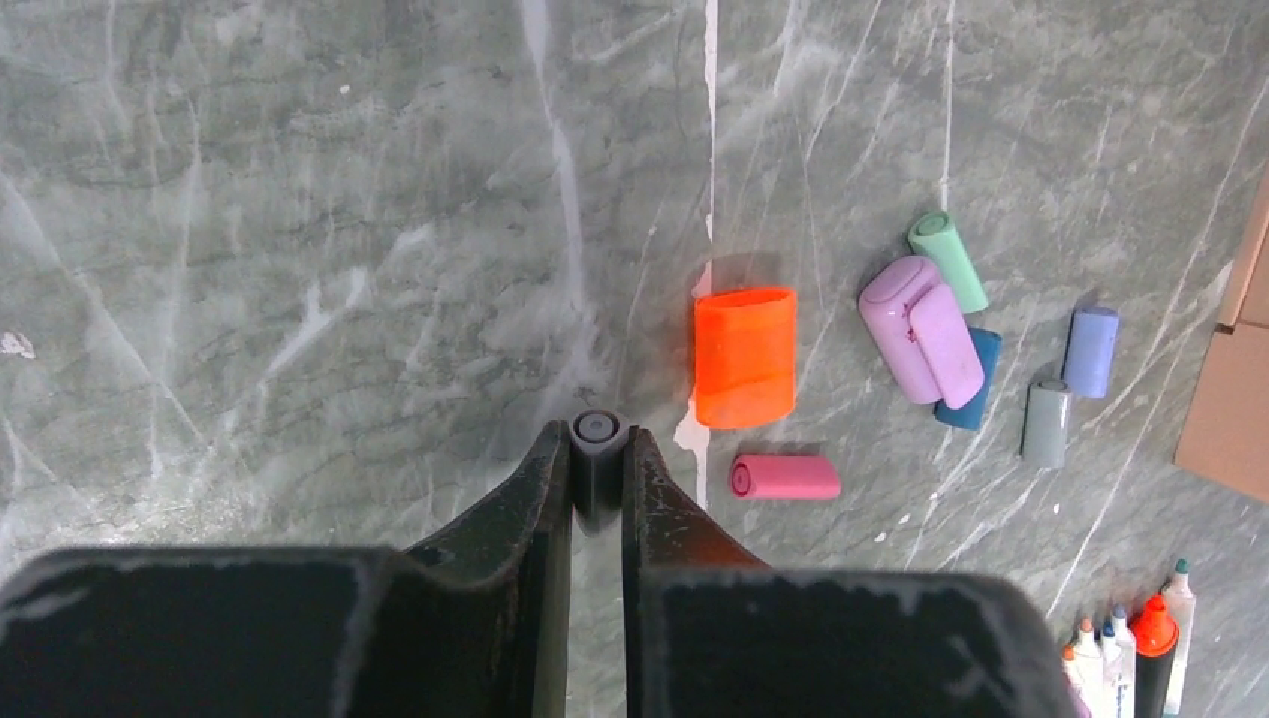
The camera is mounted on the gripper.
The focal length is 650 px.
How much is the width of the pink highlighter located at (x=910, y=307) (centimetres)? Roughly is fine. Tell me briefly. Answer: 2cm
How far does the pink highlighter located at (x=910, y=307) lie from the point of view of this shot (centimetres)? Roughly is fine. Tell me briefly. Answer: Depth: 17cm.
